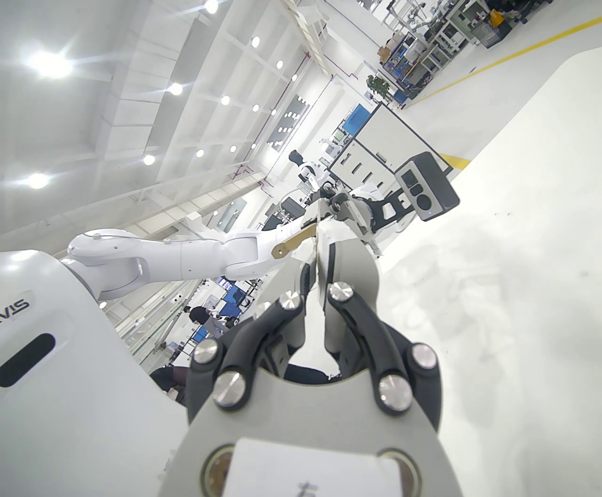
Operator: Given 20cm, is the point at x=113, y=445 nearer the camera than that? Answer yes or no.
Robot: No.
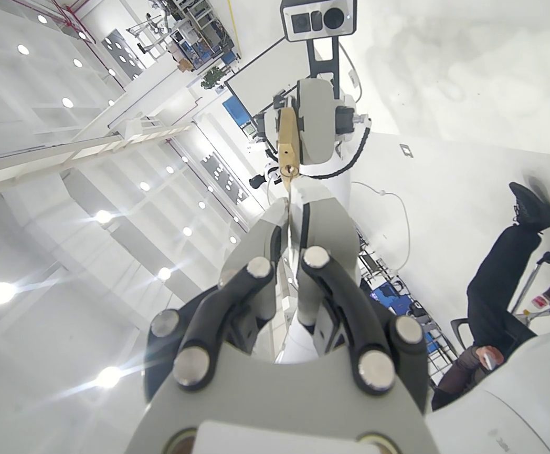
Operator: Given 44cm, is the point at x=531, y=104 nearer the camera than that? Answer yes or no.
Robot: Yes.
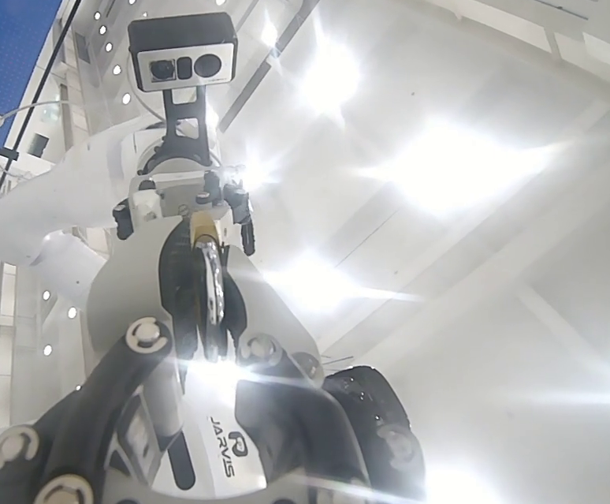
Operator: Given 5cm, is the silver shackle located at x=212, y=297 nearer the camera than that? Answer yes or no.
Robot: No.
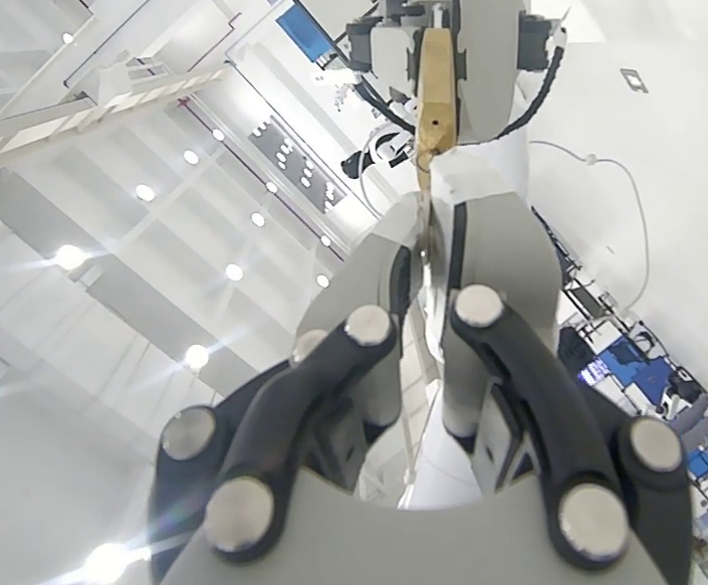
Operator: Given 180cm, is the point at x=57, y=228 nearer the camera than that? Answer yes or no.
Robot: No.
